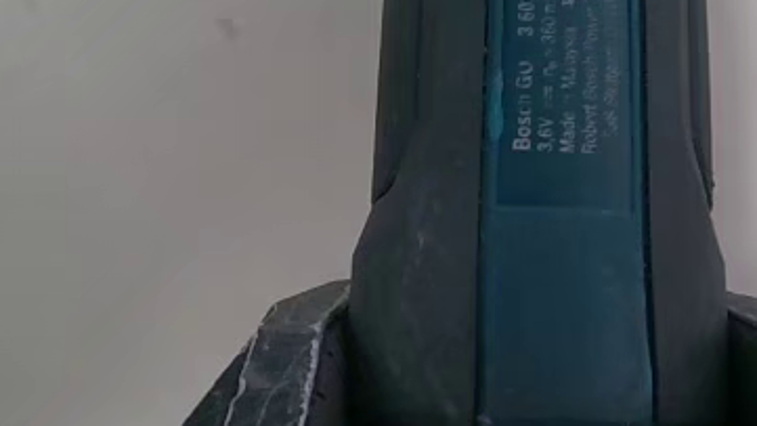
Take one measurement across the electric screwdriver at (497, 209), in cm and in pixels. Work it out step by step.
Physical size ≈ 3.1 cm
Endpoints: (371, 210), (708, 208)
Apparent size = √((708 - 371)² + (210 - 208)²) = 337 px
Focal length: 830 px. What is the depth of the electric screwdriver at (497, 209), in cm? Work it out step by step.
Depth = focal length × physical size / apparent size = 830 × 3.1 / 337 = 7.6 cm
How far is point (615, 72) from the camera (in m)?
0.076
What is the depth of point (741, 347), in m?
0.078
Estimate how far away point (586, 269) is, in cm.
7.2
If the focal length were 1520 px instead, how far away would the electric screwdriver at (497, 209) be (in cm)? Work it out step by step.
Depth = focal length × physical size / apparent size = 1520 × 3.1 / 337 = 14.0 cm
